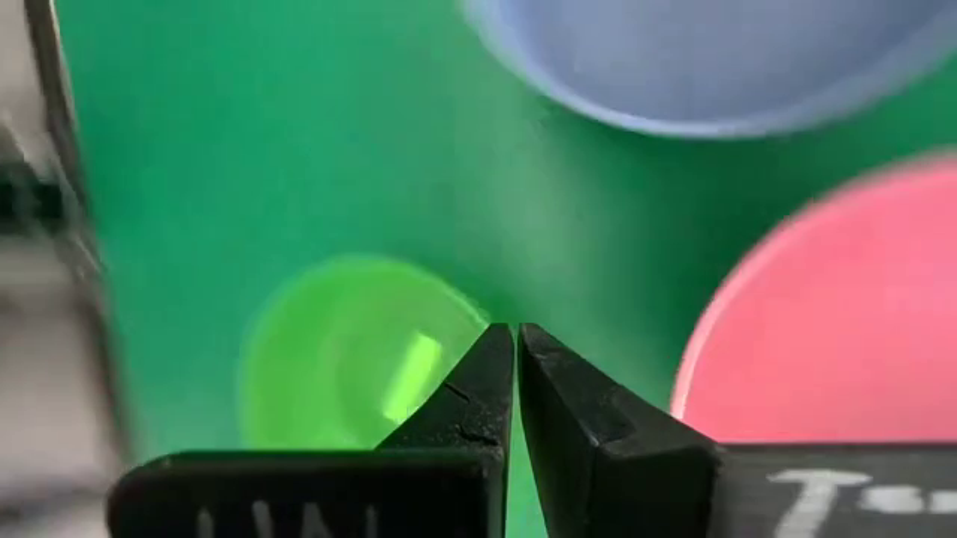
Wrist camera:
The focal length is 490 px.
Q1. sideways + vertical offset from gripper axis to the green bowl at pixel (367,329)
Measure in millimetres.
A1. It's 64 millimetres to the left and 58 millimetres down in the gripper's frame.

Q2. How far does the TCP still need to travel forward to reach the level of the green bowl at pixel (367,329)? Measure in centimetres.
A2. Around 12.0 centimetres to go.

